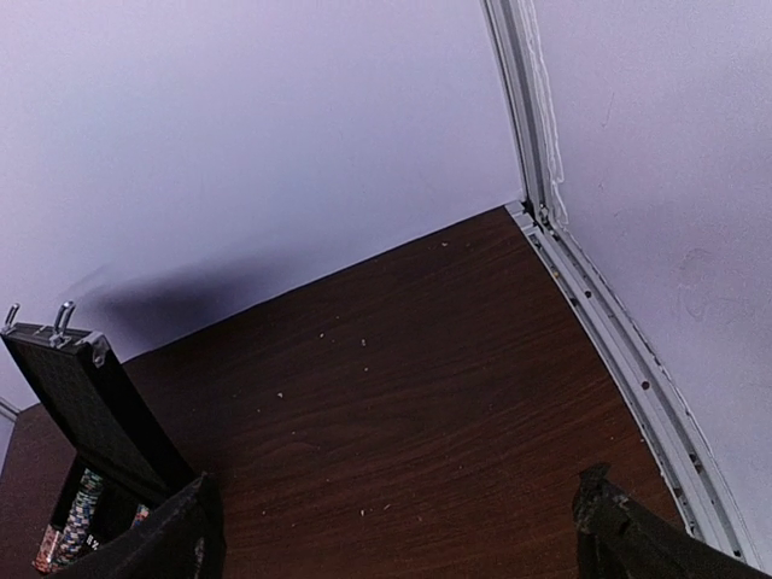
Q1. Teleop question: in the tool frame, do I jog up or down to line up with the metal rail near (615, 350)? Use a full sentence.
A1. In the gripper's own frame, the vertical direction toward the metal rail near (615, 350) is down.

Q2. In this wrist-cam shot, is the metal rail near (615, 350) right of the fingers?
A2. yep

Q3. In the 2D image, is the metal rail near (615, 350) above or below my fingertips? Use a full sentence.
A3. The metal rail near (615, 350) appears above the fingertips in the 2D image.

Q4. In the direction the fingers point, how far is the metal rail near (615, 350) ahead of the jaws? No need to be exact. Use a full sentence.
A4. Counting only the direction the gripper points, the metal rail near (615, 350) is ahead of the jaw tips by 240 millimeters.

